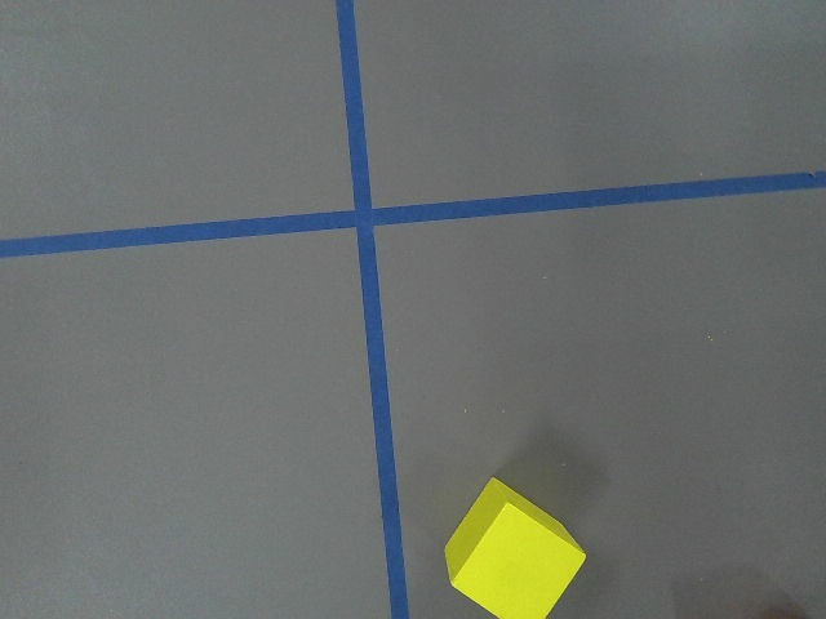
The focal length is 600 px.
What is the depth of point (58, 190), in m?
0.341
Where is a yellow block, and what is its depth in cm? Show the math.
Position in the image: (515, 556)
Edge pixels: (459, 522), (563, 593)
Size in pixels = sqrt((563 - 459)**2 + (593 - 522)**2) = 126 px
True size ~ 6.6 cm
Distance from the camera = focal length * true size / size in pixels = 600 * 6.6 / 126 = 31.4 cm
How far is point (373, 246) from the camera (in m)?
0.345
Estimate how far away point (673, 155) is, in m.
0.350
